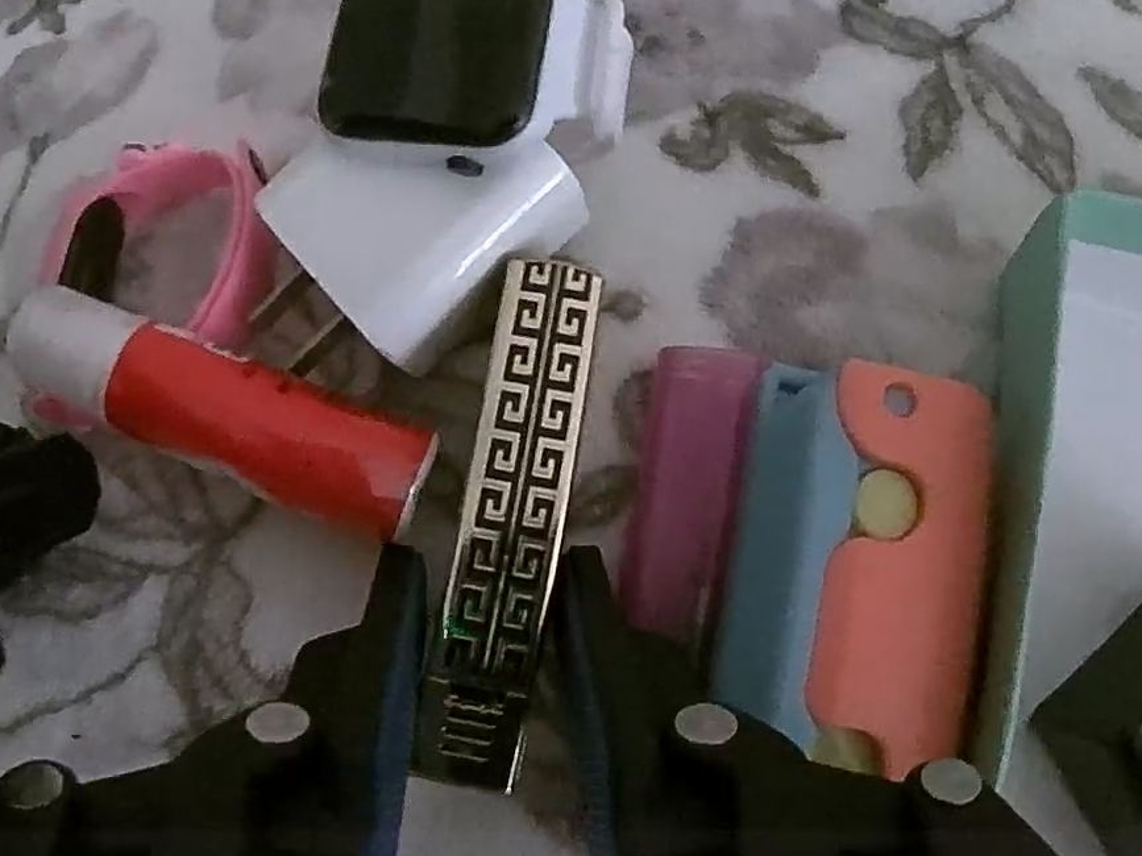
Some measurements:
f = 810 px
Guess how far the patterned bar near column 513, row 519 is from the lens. Close to 11.3 cm.
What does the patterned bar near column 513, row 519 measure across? Approximately 1.5 cm.
